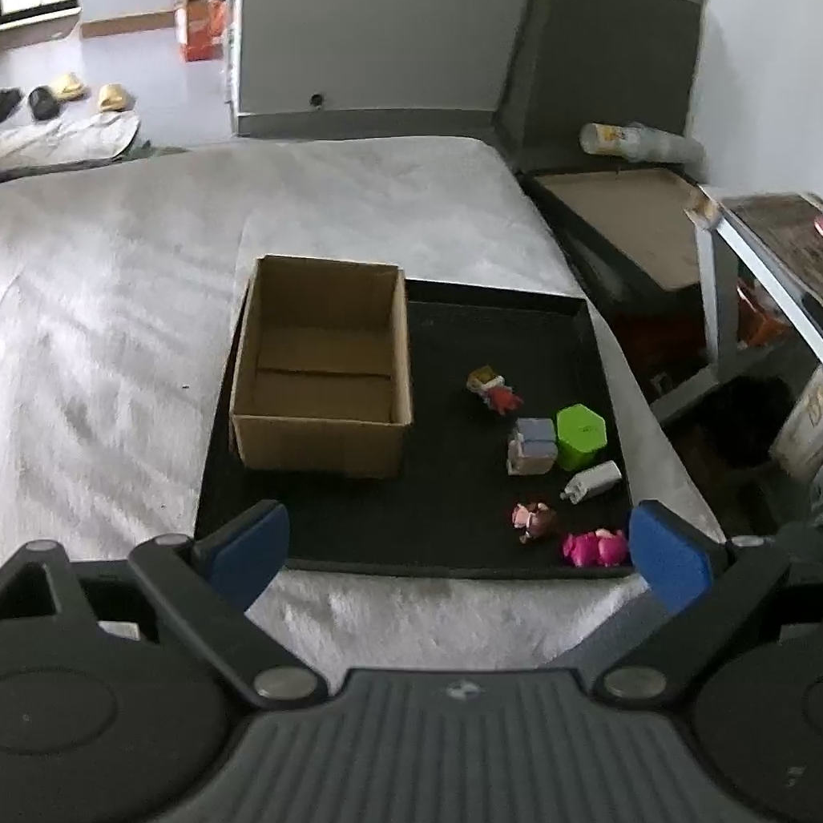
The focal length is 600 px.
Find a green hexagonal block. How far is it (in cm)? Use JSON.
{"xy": [580, 428], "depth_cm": 57.2}
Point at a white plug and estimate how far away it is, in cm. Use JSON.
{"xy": [591, 480], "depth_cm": 55.1}
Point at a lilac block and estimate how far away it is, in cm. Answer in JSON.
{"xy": [533, 447], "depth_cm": 55.3}
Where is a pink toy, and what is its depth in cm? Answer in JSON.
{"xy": [595, 545], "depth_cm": 51.1}
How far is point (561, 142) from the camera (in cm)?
108.8
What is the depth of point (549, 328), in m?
0.712
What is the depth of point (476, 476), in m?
0.558
